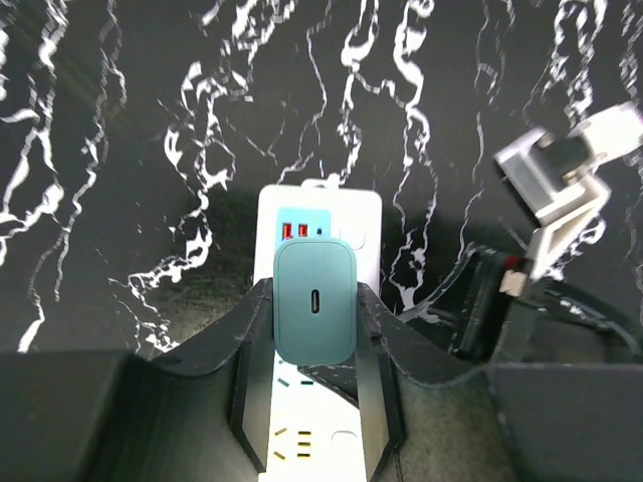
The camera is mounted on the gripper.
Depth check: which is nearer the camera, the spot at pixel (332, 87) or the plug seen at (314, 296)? The plug seen at (314, 296) is nearer.
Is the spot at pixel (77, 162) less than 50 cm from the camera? yes
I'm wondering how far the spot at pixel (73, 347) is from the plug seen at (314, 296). That's roughly 21.2 cm.
